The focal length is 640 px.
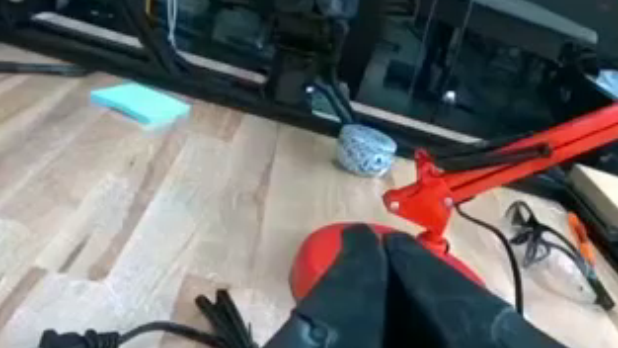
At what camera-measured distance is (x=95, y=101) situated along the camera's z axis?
65.3 centimetres

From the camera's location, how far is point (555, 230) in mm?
650

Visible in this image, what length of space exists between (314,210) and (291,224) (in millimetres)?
46

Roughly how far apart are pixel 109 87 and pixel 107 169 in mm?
196

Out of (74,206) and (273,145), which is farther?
(273,145)

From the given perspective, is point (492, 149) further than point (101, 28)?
No

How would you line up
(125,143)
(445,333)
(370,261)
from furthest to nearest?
1. (125,143)
2. (370,261)
3. (445,333)

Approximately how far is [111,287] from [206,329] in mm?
63

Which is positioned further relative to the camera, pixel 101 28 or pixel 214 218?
pixel 101 28

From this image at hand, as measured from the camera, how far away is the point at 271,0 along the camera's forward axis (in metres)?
0.589

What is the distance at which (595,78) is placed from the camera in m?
2.428

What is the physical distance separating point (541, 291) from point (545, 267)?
0.172 ft

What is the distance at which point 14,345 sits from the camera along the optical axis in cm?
32.2

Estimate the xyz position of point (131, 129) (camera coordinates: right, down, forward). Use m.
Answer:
(-0.169, -0.043, 0.613)

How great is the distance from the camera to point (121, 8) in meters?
0.726

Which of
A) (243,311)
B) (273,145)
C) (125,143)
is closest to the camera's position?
(243,311)

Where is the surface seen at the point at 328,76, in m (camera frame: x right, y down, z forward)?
(0.024, -0.117, 0.757)

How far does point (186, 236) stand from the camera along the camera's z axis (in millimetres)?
463

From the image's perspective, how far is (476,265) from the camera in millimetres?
557

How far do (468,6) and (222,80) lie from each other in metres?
0.473

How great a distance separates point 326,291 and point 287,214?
0.463 meters

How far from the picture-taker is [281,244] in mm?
494

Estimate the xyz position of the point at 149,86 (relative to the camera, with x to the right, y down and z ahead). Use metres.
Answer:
(-0.189, -0.105, 0.759)
